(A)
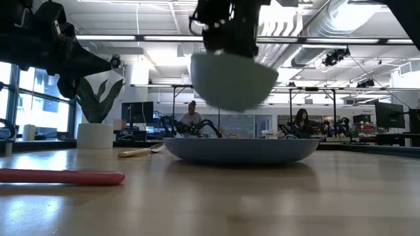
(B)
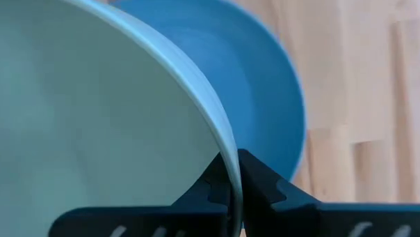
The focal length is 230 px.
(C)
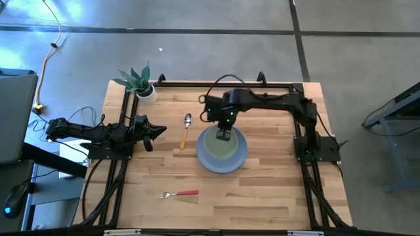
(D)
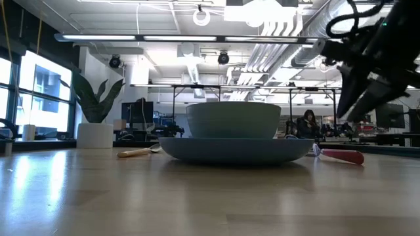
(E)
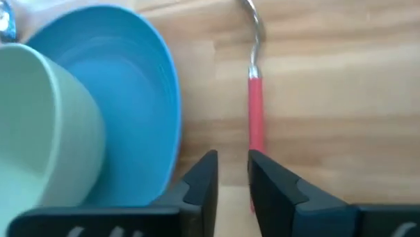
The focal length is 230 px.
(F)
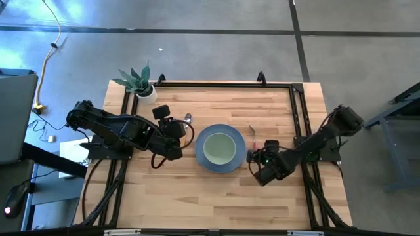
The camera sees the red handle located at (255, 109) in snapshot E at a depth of 6.8 inches.
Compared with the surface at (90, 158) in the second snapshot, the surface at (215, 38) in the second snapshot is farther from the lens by 3.3 inches.
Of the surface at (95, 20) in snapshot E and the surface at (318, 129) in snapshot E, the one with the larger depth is the surface at (95, 20) in snapshot E.
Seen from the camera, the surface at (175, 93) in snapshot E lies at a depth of 6.9 inches.
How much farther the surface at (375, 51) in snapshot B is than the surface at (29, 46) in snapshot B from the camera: 4.2 inches.
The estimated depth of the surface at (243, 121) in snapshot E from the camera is 7.2 inches.
